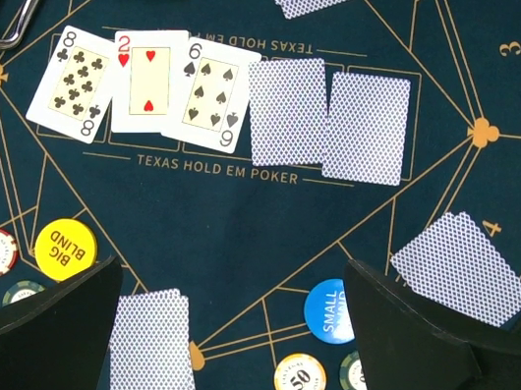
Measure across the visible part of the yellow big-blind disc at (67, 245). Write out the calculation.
Physical size ≈ 5.1 cm
Edges: (37, 262), (92, 233)
Size in the image = √((92 − 37)² + (262 − 233)²) = 62 px
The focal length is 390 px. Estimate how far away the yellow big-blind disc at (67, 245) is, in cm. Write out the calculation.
Distance = focal length × physical size / size in the image = 390 × 5.1 / 62 = 32.1 cm
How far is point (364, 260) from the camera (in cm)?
30.5
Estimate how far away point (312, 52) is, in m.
0.318
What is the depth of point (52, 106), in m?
0.323
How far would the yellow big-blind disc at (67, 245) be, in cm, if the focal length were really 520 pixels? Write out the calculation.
Distance = focal length × physical size / size in the image = 520 × 5.1 / 62 = 42.8 cm
